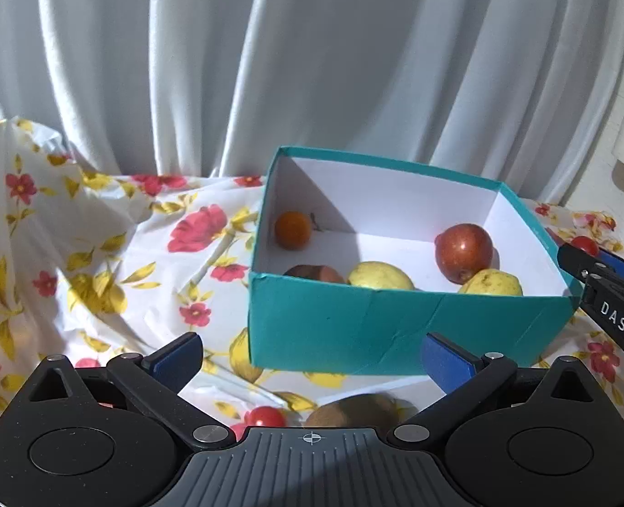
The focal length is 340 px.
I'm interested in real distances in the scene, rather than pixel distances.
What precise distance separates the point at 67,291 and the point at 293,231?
0.253m

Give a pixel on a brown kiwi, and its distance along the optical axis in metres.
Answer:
(355,412), 0.217 metres

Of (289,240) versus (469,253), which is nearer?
(469,253)

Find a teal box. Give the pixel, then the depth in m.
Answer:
(401, 329), 0.234 m

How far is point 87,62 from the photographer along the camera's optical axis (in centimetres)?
33.4

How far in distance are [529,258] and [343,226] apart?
231 millimetres

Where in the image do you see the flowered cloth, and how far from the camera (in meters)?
(81, 248), 0.319 meters

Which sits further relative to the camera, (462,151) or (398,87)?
(462,151)

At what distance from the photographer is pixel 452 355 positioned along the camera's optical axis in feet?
0.354

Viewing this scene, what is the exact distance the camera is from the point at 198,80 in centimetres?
38.4

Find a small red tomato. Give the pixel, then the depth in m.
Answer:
(265,416), 0.221 m

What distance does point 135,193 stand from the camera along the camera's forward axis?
37.6 cm

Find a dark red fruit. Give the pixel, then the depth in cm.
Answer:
(464, 251), 34.7 cm

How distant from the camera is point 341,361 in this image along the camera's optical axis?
263 millimetres

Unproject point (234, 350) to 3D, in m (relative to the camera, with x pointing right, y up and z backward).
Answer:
(-0.067, -0.085, -0.285)

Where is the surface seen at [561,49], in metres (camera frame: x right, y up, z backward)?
(0.435, 0.353, -0.391)

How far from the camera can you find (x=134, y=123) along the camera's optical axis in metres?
0.432

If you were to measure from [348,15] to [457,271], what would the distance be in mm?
352

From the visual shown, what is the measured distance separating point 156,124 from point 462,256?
0.417 m

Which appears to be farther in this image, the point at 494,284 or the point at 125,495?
the point at 494,284

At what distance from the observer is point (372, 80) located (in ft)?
1.463

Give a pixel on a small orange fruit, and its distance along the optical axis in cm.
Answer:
(293, 230), 39.0 cm

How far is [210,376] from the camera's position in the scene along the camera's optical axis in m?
0.249
